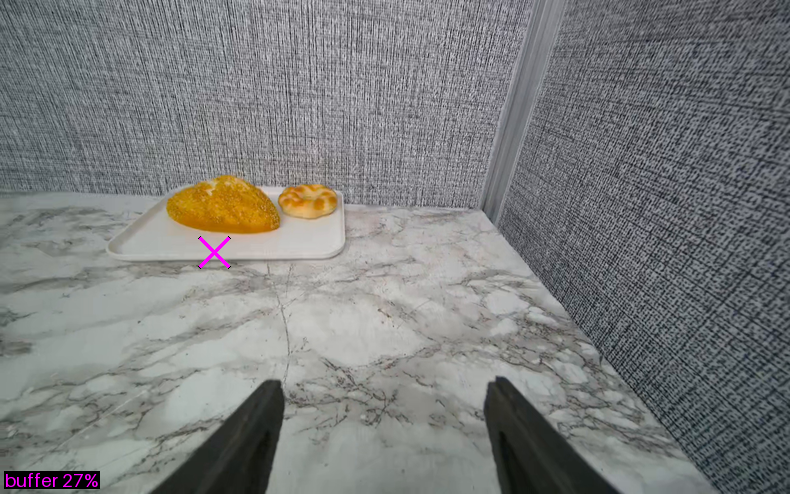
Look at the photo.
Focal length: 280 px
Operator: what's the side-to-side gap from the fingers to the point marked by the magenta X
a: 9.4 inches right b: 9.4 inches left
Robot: b: 9.4 inches left
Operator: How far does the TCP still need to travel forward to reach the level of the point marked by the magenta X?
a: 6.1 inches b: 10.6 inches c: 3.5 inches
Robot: b: 10.6 inches
